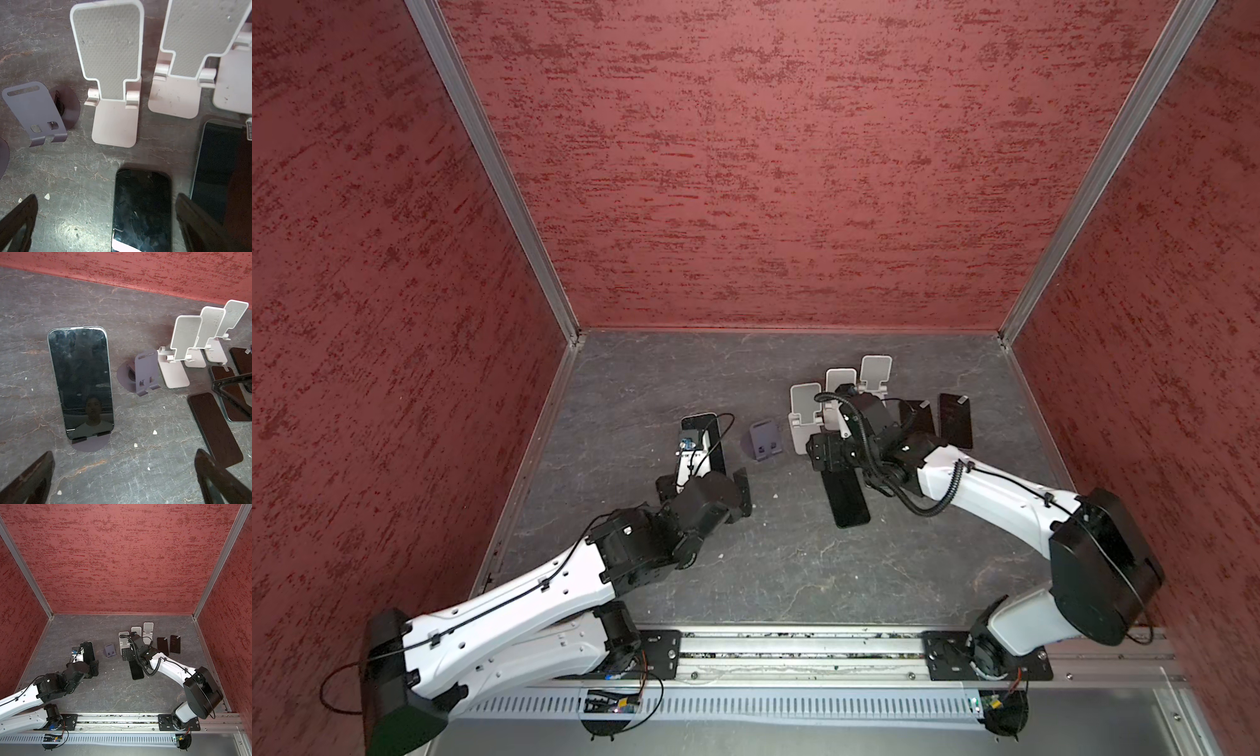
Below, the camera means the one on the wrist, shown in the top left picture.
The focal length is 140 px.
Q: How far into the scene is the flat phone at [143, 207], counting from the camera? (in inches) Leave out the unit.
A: 7.4
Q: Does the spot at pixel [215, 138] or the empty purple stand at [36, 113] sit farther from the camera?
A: spot at pixel [215, 138]
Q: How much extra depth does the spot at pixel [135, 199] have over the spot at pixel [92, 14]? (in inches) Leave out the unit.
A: 2.9
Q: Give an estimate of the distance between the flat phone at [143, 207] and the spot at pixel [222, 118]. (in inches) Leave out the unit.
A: 6.0
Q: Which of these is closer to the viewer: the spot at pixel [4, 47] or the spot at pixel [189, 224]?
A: spot at pixel [189, 224]
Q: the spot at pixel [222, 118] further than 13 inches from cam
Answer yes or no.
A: no
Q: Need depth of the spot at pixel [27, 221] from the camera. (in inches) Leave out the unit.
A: 3.0
